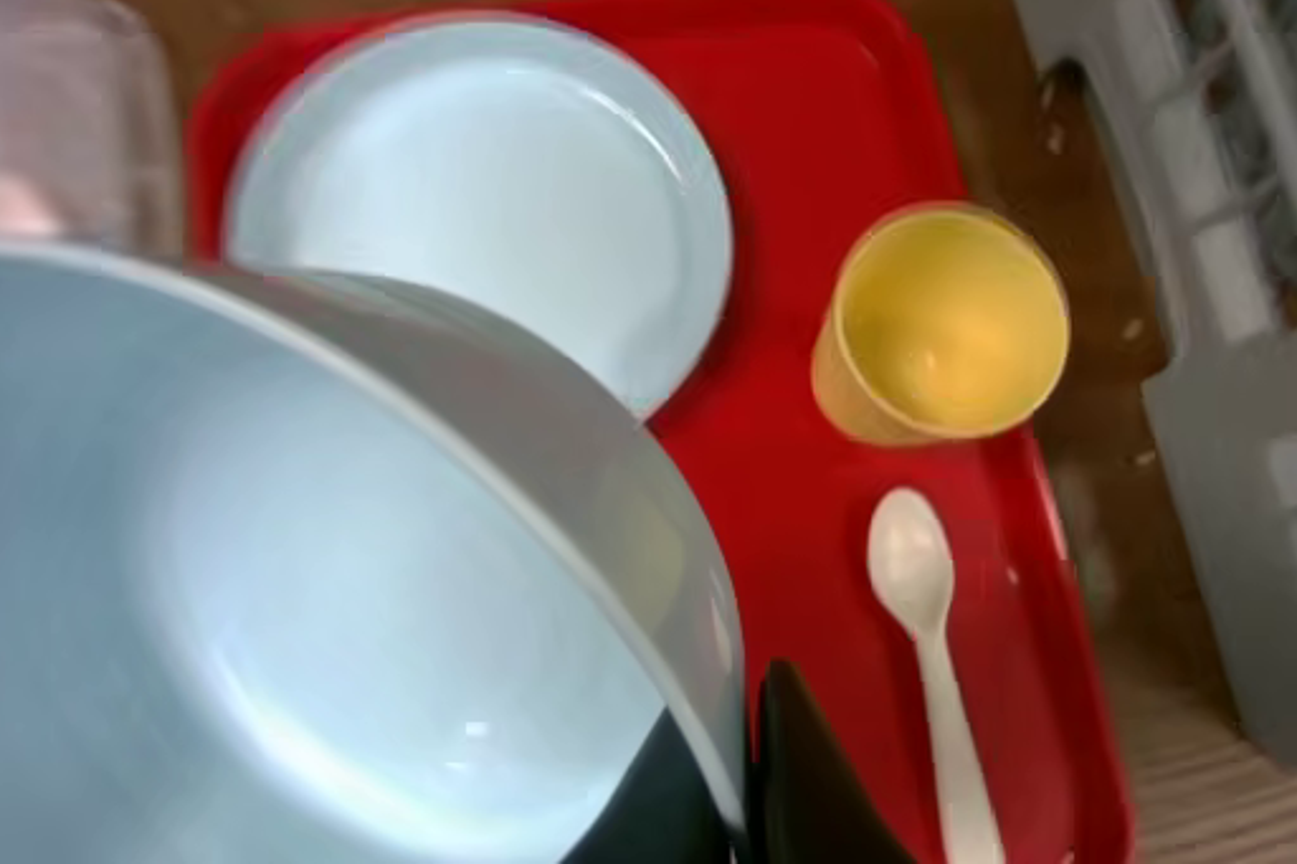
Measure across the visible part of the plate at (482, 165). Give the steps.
Actual size: about 18.1 cm
Edge pixels: (284, 100), (729, 270)
Apparent size = sqrt((729 - 284)^2 + (270 - 100)^2) = 476 px
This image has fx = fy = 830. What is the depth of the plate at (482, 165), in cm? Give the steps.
Depth = focal length * actual size / apparent size = 830 * 18.1 / 476 = 31.6 cm
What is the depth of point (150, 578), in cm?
12.5
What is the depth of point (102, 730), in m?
0.120
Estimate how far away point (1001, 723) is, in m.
0.322
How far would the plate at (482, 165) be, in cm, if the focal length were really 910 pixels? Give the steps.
Depth = focal length * actual size / apparent size = 910 * 18.1 / 476 = 34.6 cm
